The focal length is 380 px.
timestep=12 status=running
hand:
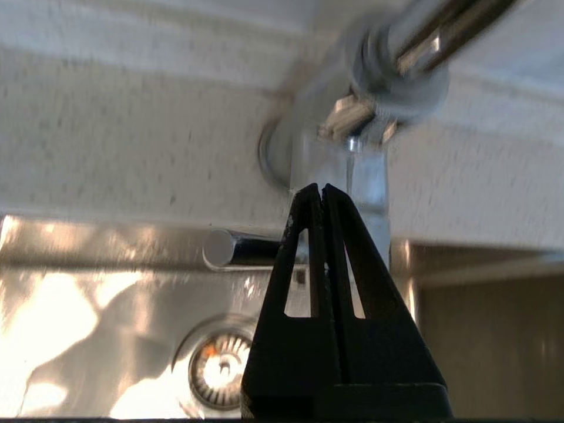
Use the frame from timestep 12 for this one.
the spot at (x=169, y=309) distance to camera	42 centimetres
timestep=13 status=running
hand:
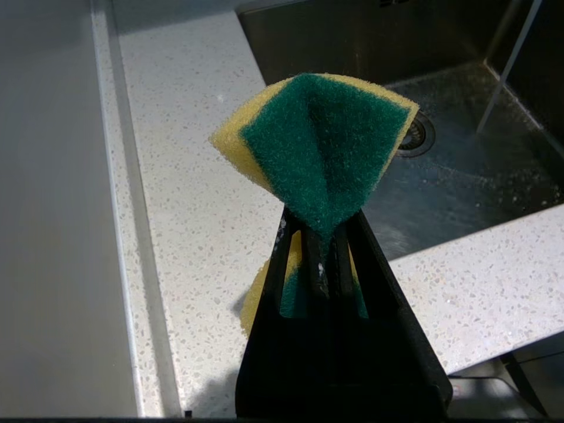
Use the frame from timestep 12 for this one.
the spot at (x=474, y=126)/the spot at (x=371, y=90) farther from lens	the spot at (x=474, y=126)
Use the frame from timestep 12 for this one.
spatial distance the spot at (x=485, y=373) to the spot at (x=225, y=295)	29 centimetres
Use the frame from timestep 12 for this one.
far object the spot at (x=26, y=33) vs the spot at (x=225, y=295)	the spot at (x=225, y=295)
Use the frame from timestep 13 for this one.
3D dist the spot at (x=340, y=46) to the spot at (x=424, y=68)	21 centimetres
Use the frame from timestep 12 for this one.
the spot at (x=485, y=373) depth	40 centimetres
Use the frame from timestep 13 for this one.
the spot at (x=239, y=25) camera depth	51 centimetres
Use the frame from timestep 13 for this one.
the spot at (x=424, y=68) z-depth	72 centimetres
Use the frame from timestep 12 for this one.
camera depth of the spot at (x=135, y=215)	23 centimetres
